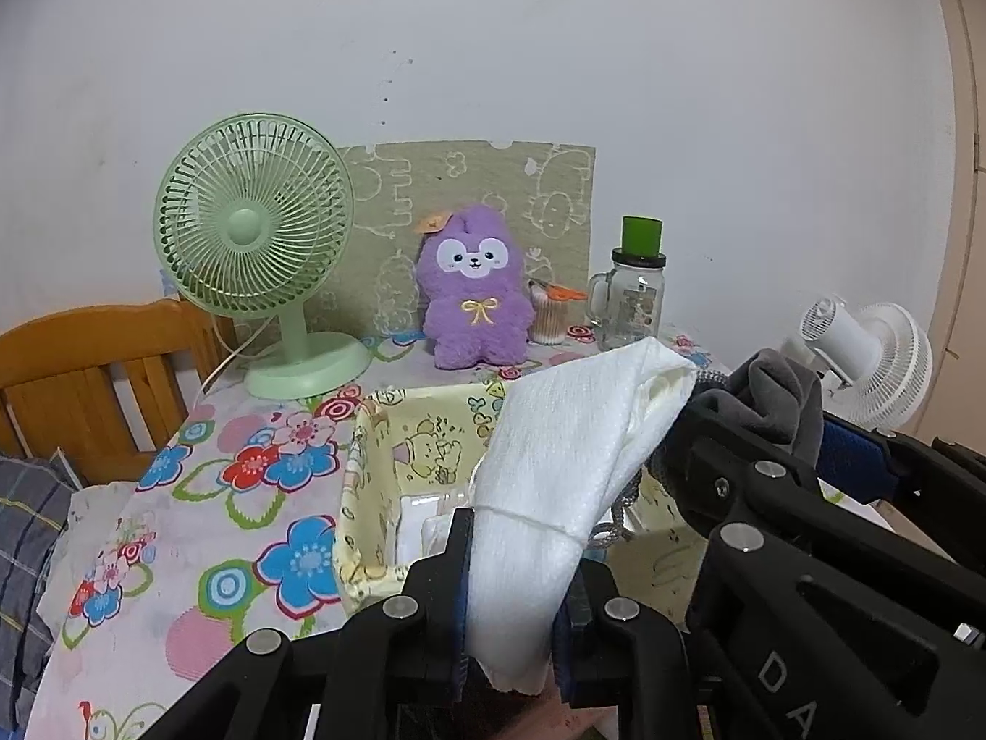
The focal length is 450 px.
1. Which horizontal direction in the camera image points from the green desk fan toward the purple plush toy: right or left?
Right.
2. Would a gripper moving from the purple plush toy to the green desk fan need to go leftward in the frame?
Yes.
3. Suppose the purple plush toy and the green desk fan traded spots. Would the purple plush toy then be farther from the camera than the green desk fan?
No.
